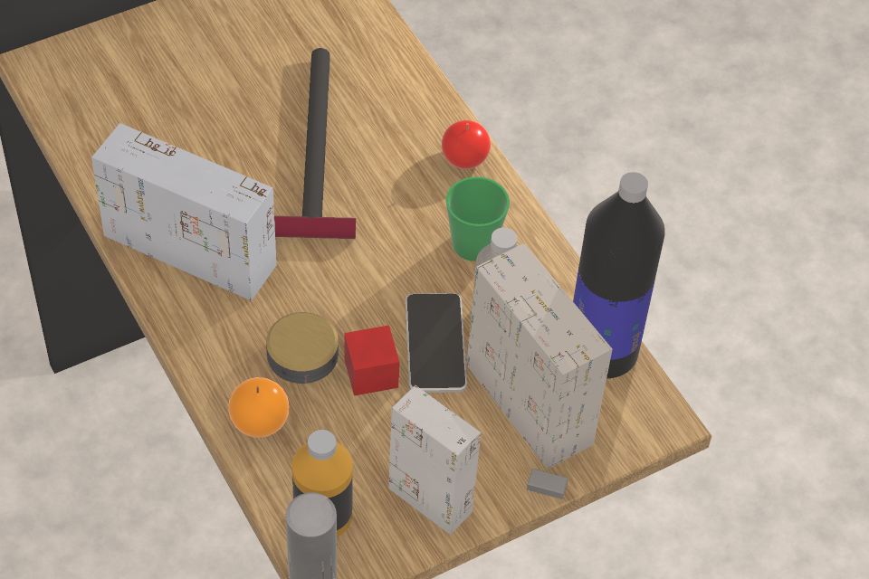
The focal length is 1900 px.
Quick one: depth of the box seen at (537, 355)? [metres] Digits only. 2.07
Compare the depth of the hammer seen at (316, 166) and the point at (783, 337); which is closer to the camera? hammer seen at (316, 166)
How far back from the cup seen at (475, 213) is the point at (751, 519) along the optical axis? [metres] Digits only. 0.64
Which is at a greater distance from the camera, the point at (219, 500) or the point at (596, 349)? point at (219, 500)
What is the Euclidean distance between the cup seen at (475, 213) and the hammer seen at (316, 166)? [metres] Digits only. 0.21
